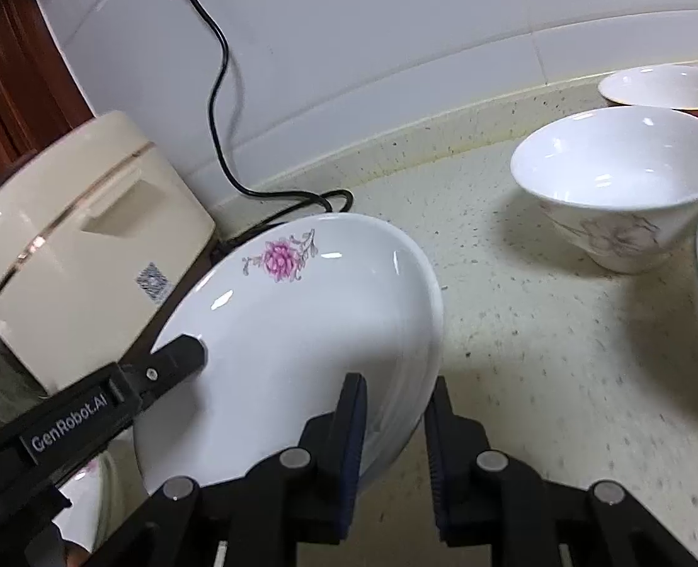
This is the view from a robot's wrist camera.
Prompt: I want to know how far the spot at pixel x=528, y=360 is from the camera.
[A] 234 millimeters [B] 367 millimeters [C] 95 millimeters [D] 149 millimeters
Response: [D] 149 millimeters

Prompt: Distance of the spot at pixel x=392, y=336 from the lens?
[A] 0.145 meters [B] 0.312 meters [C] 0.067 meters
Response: [A] 0.145 meters

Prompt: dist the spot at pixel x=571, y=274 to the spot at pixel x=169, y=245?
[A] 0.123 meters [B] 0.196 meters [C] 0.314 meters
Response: [C] 0.314 meters

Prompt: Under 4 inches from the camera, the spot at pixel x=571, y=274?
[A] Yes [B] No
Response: [B] No

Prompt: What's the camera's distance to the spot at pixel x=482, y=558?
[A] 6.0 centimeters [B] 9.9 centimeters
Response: [B] 9.9 centimeters

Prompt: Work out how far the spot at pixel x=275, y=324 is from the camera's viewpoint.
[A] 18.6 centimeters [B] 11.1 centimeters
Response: [A] 18.6 centimeters

